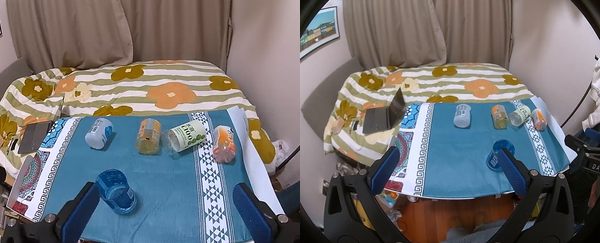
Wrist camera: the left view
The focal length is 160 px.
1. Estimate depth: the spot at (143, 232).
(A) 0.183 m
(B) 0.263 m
B
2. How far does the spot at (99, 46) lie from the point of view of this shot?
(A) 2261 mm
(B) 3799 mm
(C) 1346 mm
C
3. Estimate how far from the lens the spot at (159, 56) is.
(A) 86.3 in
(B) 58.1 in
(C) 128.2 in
B
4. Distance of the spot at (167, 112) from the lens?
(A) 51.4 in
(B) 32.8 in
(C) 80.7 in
B
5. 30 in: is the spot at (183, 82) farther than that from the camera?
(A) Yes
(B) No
A
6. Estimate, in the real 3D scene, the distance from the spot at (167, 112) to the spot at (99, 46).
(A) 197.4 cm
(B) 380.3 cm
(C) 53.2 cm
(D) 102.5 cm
D
